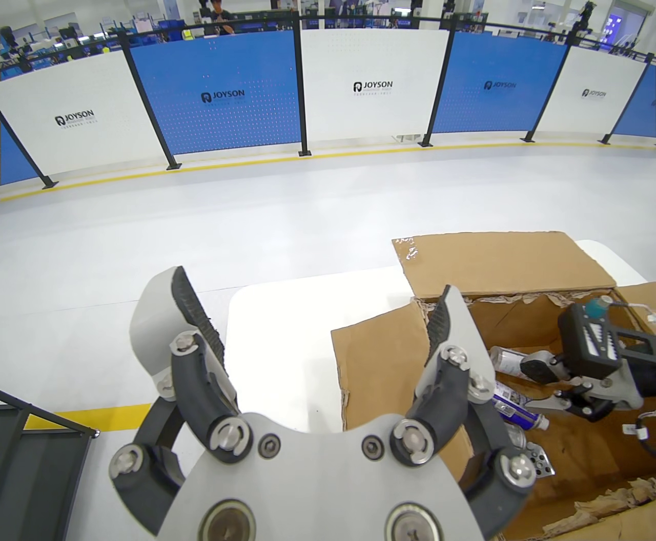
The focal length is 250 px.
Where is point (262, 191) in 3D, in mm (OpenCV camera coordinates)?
(-500, -747, 2190)

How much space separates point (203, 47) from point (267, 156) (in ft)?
3.451

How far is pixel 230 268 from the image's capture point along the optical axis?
155.6 cm

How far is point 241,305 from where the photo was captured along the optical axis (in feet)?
1.614

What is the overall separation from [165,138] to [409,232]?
252.6cm

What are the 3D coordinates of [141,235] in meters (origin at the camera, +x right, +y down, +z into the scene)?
(-1.334, -0.301, 1.809)

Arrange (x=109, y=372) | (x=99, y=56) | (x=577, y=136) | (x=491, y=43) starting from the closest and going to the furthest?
1. (x=109, y=372)
2. (x=99, y=56)
3. (x=491, y=43)
4. (x=577, y=136)

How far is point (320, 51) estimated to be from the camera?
210.4 cm

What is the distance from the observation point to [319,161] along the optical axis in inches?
101.81

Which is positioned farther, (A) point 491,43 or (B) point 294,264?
(A) point 491,43

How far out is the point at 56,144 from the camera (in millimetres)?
2224

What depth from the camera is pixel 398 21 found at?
6.974ft

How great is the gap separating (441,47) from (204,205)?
2.655 m

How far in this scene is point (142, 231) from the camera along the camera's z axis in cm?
183.4

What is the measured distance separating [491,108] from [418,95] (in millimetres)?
919

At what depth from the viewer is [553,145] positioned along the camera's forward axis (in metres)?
2.847

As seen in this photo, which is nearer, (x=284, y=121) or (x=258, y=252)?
(x=258, y=252)

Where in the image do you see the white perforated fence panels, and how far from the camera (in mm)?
[371,123], 2601 mm
